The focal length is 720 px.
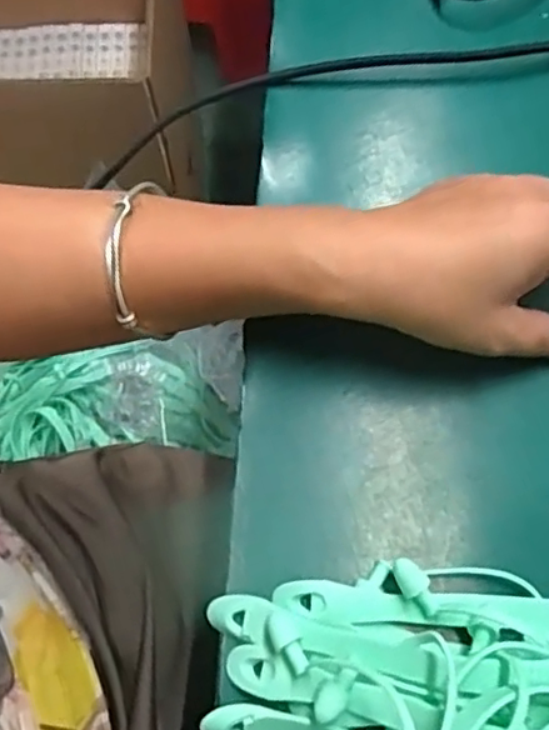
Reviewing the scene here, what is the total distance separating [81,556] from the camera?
1.379ft

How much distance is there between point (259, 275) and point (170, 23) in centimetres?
102.5

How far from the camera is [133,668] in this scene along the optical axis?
392 mm

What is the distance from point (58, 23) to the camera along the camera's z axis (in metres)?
1.02

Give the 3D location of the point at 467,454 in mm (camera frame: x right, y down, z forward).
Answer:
(84, 39, 309)

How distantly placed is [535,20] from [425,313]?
0.24 metres

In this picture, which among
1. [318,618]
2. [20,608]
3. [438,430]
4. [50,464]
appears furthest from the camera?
[50,464]

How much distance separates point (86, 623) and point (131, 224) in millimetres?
236

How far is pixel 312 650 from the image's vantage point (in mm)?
266

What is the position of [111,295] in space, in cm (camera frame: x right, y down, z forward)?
(-6.3, -2.7, 28.5)

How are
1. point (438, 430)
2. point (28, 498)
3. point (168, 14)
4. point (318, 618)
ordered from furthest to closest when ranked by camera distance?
point (168, 14) → point (28, 498) → point (438, 430) → point (318, 618)

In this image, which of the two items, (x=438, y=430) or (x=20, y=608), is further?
(x=20, y=608)

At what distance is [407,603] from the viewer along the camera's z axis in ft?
0.90

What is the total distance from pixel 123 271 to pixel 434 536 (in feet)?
0.54

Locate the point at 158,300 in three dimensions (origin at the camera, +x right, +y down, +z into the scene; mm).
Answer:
(-45, -25, 287)

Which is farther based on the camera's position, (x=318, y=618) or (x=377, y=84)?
(x=377, y=84)

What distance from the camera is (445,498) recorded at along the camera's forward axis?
0.30 meters

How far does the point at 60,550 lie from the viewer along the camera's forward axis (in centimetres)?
42.0

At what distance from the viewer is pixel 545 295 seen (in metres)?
0.32

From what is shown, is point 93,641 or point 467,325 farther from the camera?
point 93,641

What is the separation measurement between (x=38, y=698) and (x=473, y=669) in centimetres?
21.1

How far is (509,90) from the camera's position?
384 mm

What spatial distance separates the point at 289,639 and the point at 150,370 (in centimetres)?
54.7
